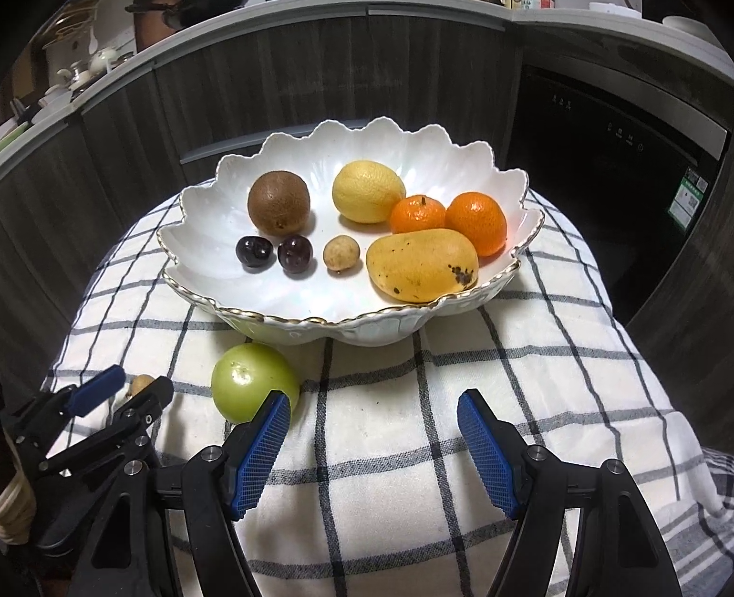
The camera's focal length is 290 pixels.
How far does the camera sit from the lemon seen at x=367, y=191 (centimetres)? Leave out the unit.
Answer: 22.0
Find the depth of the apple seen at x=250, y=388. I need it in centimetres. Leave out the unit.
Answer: 12.6
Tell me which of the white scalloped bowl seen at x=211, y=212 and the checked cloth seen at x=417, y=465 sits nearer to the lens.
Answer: checked cloth
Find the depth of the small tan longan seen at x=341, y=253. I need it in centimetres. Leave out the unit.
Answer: 20.3
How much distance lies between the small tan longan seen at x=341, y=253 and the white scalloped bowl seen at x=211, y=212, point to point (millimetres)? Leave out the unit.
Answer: 134
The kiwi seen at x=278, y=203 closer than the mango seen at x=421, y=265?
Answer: No
